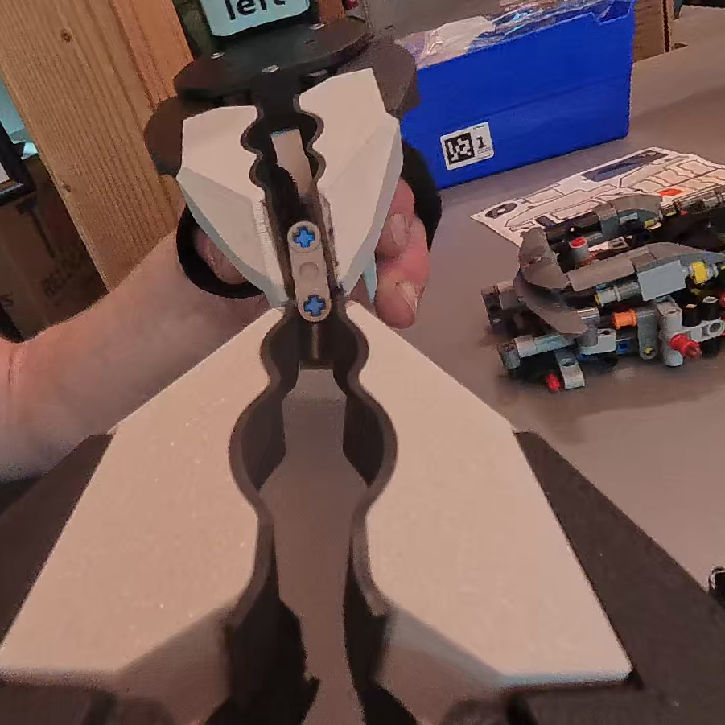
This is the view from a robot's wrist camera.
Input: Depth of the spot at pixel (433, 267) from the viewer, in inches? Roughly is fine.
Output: 17
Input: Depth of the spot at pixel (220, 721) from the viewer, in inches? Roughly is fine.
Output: 8
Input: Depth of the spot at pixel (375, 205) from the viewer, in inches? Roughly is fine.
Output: 6
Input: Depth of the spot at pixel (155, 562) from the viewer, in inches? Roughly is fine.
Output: 3
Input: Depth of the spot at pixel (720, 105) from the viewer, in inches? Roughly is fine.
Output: 22
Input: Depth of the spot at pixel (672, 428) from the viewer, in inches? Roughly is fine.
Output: 10
